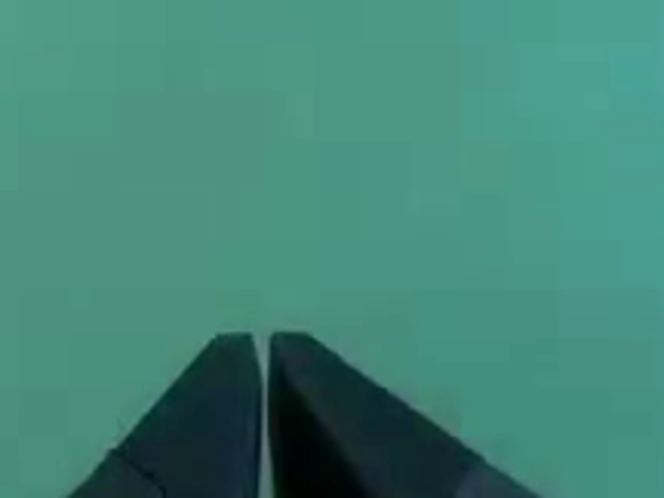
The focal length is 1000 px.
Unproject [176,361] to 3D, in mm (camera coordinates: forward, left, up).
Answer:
(153, 24, -17)

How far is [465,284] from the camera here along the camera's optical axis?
15.9 cm

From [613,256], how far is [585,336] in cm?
1.4

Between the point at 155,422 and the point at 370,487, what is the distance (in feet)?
0.063

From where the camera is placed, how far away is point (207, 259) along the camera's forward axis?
0.159 m

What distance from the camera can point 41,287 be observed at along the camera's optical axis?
15.6cm

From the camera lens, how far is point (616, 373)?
154mm

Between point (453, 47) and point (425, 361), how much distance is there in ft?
0.182

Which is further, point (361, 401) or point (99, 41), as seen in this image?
point (99, 41)

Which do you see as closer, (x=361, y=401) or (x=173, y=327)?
(x=361, y=401)

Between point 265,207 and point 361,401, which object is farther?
point 265,207

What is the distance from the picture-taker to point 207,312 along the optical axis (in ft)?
0.511

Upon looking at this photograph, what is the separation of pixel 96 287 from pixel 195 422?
3.18 inches

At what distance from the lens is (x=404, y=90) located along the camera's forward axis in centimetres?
17.1

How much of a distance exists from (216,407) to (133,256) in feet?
0.258

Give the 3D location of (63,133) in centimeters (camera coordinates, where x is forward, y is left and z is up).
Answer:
(16.6, 4.7, 2.0)

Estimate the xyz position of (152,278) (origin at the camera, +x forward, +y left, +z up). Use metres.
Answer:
(0.157, 0.029, -0.005)

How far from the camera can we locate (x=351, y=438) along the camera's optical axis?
80mm

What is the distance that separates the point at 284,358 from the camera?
98 mm

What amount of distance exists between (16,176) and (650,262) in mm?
102

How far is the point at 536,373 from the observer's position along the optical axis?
6.06 inches
